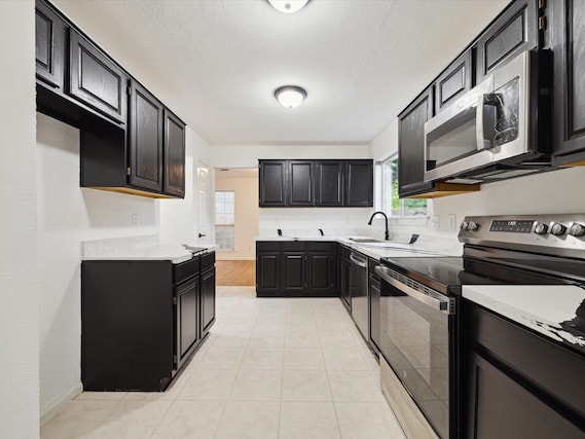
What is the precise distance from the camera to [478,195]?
6.83 feet

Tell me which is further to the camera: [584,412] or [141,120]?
[141,120]

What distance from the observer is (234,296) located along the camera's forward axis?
14.5ft

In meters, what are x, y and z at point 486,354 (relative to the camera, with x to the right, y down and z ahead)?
(0.68, 0.47, 1.02)

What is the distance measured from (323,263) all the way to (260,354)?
1978mm

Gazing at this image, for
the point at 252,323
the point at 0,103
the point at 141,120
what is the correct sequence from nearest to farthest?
1. the point at 0,103
2. the point at 141,120
3. the point at 252,323

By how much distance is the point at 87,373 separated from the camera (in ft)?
6.54

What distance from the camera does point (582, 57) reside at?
995 millimetres

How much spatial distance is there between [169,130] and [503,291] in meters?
2.74

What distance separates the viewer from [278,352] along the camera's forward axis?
8.45 feet

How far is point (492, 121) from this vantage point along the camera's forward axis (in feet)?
4.29

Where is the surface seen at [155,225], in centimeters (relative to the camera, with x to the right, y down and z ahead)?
(-145, 7, 309)

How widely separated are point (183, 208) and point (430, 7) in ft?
11.4

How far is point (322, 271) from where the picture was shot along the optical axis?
430 centimetres

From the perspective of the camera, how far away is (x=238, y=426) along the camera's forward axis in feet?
5.45

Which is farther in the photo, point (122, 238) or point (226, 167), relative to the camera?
point (226, 167)

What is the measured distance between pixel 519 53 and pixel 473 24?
2.79ft

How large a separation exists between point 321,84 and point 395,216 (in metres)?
2.12

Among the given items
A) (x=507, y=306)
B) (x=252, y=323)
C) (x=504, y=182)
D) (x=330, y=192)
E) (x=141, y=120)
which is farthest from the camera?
(x=330, y=192)

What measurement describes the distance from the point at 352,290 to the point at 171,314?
1.95m

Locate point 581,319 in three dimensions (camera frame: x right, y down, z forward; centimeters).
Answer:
(75, 26, 76)

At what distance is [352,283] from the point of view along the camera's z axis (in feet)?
10.7
